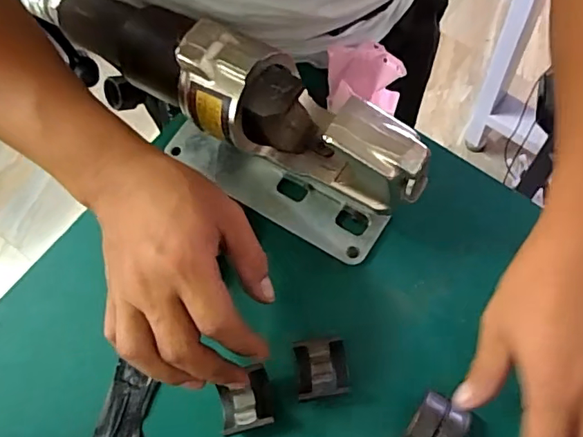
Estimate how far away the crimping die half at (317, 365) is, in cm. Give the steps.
Edge pixels: (320, 338), (320, 399)
Real size ≈ 4.2 cm
Apparent size = 399 - 338 = 61 px
Focal length ≈ 500 px
Depth = focal length × real size / apparent size = 500 × 4.2 / 61 = 34.4 cm
